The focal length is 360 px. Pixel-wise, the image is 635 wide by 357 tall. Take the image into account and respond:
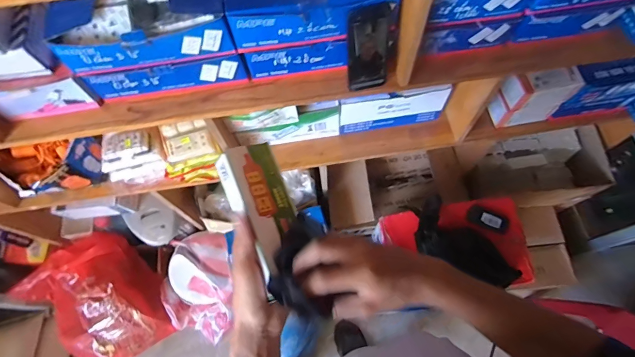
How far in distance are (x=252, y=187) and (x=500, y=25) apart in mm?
563

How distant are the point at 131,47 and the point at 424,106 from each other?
671 millimetres

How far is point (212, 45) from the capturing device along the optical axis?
61.6 centimetres

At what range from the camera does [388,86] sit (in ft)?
2.37

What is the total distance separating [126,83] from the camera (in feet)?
2.21

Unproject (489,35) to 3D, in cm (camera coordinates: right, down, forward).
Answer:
(33.0, -27.4, 68.1)

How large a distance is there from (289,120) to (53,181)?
595mm

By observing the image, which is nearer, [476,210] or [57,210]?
[476,210]

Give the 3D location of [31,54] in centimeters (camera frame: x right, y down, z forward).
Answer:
(-48.7, -21.1, 61.4)

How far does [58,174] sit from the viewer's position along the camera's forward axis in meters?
0.88

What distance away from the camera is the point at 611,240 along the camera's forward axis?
1.29m

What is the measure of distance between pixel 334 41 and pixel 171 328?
4.016 feet

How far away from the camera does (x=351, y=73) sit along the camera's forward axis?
668mm

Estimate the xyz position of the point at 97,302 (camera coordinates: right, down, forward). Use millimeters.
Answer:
(-730, 411, 1193)

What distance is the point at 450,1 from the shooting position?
0.59 m

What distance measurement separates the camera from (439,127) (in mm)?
1025

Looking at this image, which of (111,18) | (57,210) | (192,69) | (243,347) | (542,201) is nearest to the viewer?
(243,347)

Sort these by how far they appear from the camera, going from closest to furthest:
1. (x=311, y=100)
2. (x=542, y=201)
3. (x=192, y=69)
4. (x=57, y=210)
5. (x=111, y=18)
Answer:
(x=111, y=18) → (x=192, y=69) → (x=311, y=100) → (x=57, y=210) → (x=542, y=201)

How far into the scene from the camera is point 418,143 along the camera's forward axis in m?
0.98

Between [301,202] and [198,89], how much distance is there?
55.0 cm

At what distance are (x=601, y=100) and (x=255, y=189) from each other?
0.95m

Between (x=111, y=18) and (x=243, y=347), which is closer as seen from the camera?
(x=243, y=347)

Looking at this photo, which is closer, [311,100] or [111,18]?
[111,18]
